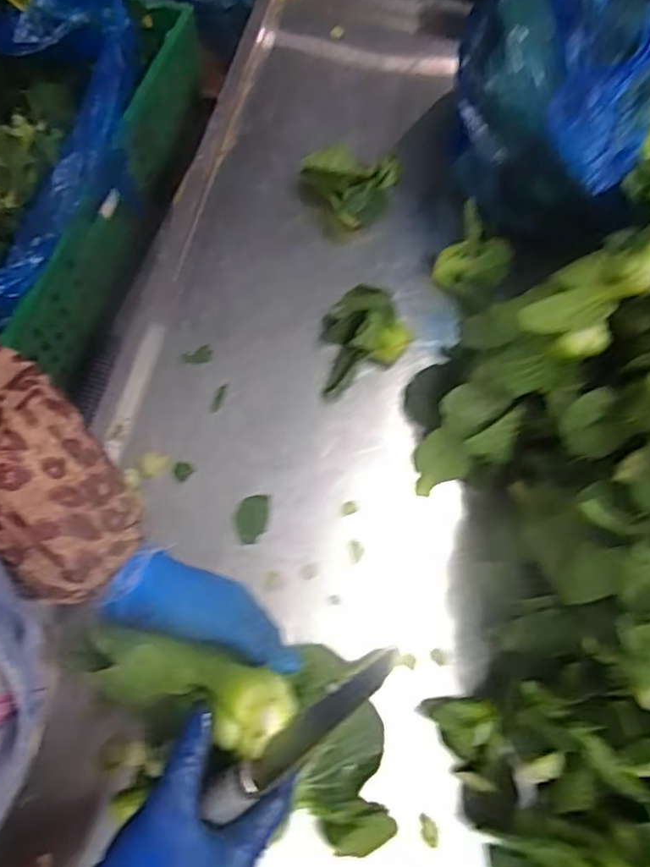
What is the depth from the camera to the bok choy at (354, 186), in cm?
63.7
